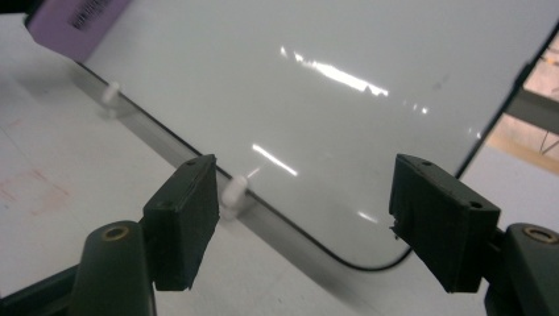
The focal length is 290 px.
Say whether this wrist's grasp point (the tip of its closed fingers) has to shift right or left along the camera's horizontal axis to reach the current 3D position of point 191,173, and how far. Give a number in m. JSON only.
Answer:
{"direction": "left", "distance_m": 0.035}

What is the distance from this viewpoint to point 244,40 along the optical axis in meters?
0.23

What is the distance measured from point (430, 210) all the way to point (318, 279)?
5.20 inches

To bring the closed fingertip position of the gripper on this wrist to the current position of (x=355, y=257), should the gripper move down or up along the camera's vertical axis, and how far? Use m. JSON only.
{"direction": "down", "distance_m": 0.054}

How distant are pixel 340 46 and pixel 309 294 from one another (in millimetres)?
165

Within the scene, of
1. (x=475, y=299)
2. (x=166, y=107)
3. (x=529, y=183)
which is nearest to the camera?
(x=475, y=299)

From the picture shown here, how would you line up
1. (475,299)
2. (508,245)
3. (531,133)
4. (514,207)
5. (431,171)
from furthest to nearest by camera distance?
(531,133), (514,207), (475,299), (431,171), (508,245)

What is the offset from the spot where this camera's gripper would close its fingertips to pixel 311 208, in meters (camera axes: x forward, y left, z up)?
(0.074, -0.012, -0.027)

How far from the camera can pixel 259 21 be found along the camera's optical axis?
222 mm

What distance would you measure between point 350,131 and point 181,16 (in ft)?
0.61

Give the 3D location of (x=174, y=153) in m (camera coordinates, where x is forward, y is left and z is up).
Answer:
(0.262, 0.095, 0.004)

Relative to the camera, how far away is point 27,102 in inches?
11.04

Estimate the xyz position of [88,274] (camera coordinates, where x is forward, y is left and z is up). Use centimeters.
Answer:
(5.3, 3.5, -2.2)

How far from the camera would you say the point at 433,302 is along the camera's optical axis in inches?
7.62

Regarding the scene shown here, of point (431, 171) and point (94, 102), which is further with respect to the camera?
point (94, 102)

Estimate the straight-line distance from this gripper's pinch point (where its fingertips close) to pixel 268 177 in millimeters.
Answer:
90

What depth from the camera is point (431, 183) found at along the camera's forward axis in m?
0.08

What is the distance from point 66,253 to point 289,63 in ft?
0.63

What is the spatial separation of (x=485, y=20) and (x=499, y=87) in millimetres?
41

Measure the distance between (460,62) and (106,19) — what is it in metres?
0.31

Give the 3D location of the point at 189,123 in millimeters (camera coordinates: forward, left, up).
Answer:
(234, 73, 28)

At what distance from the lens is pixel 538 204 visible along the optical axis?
29.2cm

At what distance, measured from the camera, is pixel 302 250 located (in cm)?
20.7

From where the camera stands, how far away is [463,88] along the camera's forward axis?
16.3cm

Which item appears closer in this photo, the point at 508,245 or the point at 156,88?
the point at 508,245

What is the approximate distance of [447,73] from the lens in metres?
0.17

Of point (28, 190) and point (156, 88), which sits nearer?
point (28, 190)
